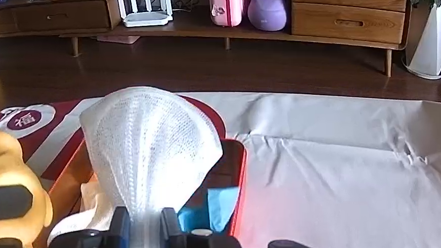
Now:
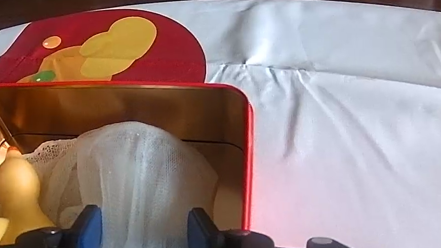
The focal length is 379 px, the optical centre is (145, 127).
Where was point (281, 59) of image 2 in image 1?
[272, 131]
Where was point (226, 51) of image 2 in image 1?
[238, 125]
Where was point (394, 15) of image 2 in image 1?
[357, 103]
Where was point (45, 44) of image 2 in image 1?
hidden
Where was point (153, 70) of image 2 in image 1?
hidden
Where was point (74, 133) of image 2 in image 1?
hidden
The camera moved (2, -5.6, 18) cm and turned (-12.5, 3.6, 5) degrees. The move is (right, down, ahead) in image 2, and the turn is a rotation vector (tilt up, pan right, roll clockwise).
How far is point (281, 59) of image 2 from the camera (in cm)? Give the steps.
In image 1: (272, 131)
Lens distortion: too large to triangulate
Depth: about 29.3 cm
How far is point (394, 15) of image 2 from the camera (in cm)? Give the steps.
In image 1: (357, 103)
Lens distortion: too large to triangulate
Depth: about 31.0 cm
